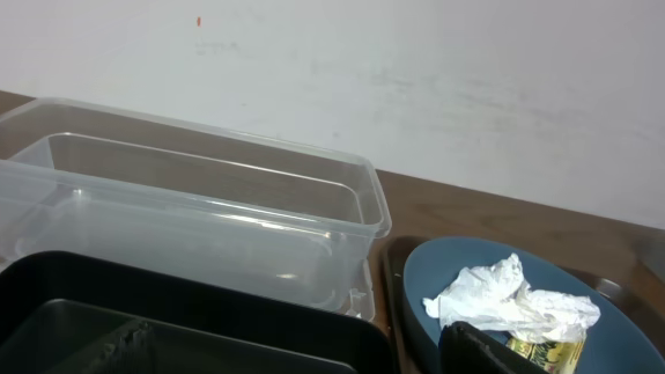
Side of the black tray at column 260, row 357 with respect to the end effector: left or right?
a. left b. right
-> a
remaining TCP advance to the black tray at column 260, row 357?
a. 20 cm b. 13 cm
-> b
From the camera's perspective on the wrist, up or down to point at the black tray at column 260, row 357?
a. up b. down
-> b
